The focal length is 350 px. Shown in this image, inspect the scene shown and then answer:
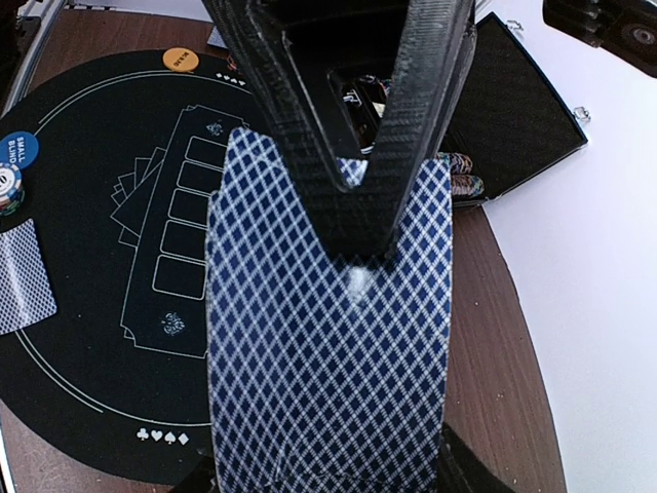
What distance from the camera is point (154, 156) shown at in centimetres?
31.1

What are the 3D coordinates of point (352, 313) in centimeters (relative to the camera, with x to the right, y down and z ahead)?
(0.4, 1.4, 7.1)

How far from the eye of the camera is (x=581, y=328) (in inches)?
18.06

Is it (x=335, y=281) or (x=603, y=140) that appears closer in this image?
(x=335, y=281)

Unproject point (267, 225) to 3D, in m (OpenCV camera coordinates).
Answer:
(-0.014, -0.004, 0.072)

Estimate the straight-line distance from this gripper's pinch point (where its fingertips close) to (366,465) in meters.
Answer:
0.028

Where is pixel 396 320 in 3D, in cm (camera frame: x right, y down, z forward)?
(1.3, 1.6, 7.0)

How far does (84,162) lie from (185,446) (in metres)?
0.267

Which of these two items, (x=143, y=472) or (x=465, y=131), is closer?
(x=143, y=472)

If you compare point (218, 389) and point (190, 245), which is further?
point (190, 245)

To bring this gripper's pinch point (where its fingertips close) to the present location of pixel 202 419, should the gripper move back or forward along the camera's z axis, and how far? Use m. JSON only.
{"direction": "forward", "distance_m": 0.147}

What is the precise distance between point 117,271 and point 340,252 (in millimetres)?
254

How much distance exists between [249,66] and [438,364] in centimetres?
8.0

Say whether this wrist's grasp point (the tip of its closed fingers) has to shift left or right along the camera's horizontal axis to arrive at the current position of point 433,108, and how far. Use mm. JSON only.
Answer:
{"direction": "right", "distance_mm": 19}

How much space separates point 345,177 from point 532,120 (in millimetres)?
564

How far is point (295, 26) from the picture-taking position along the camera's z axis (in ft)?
0.254

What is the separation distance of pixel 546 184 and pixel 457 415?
399mm

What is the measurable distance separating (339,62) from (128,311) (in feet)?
0.815

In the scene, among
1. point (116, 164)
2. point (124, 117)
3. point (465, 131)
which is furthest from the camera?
point (465, 131)

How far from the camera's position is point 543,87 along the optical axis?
1.538 ft

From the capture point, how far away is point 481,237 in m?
0.561

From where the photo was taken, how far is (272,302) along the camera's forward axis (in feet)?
0.228

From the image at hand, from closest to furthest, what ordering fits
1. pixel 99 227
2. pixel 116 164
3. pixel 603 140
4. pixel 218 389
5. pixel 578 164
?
pixel 218 389 → pixel 99 227 → pixel 116 164 → pixel 603 140 → pixel 578 164

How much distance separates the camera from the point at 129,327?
239 millimetres

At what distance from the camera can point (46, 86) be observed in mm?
266

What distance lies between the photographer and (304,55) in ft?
0.291

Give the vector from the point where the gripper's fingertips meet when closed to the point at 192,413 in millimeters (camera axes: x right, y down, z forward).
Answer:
(-112, 79, 145)
